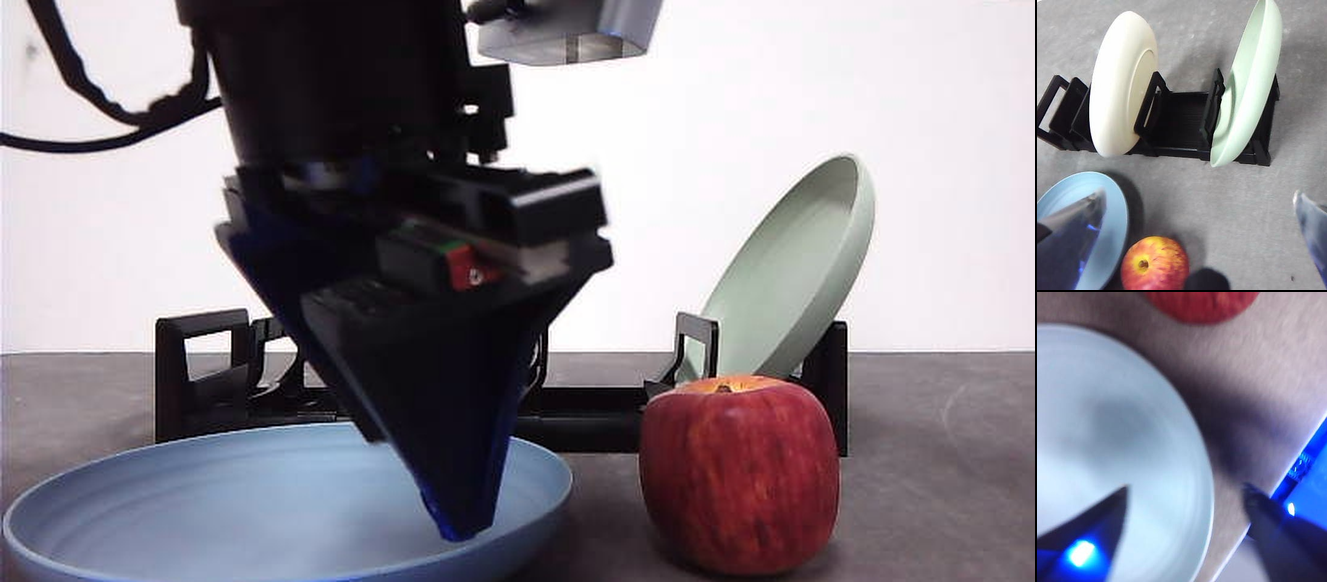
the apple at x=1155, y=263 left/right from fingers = left 50 millimeters
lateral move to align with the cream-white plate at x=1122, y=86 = left 89 millimeters
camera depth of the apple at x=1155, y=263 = 294 millimeters
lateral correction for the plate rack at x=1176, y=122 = left 41 millimeters
